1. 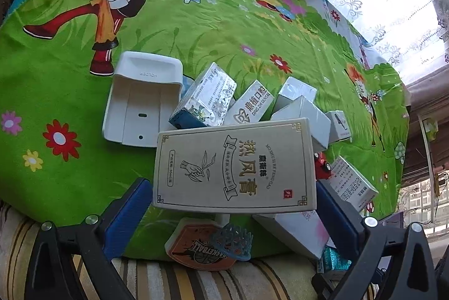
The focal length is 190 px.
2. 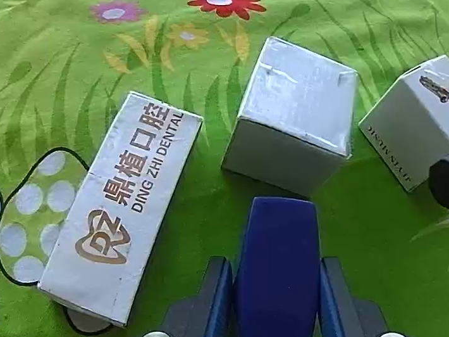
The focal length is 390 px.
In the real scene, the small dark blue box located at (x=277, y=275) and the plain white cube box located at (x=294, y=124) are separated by 5.1 cm, point to point.
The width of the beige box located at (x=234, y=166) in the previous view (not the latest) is 4.7 cm.
